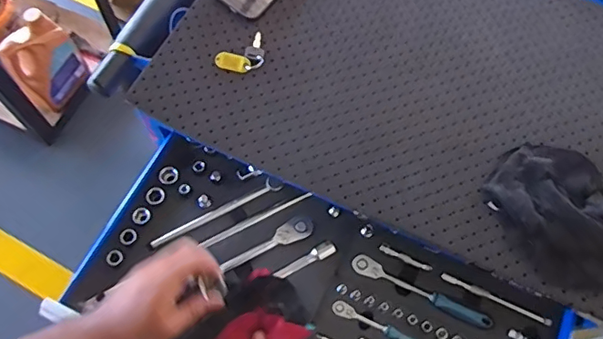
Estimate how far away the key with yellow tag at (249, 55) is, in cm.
70.5
